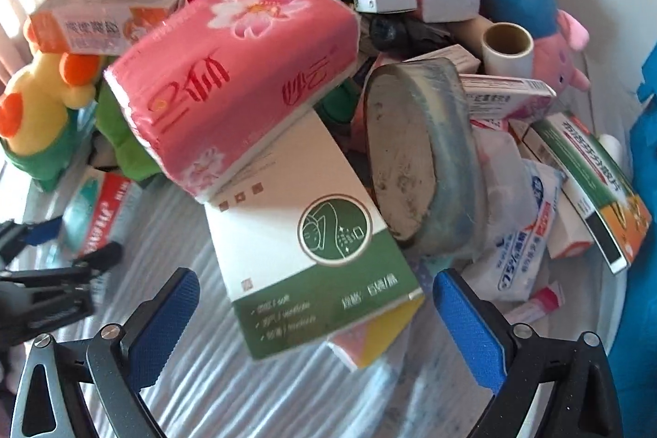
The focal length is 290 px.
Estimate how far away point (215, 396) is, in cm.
14.2
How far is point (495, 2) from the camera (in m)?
0.208
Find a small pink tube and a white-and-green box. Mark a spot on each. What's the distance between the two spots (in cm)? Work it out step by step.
Small pink tube: at (539, 302), depth ≈ 15.7 cm
White-and-green box: at (313, 242), depth ≈ 11.4 cm
Difference across the image ≈ 18.7 cm
Depth difference = 15.7 - 11.4 = 4.3 cm
Distance = sqrt(difference across the image^2 + depth difference^2) = sqrt(18.7^2 + 4.3^2) = 19.2 cm
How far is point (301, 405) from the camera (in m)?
0.141
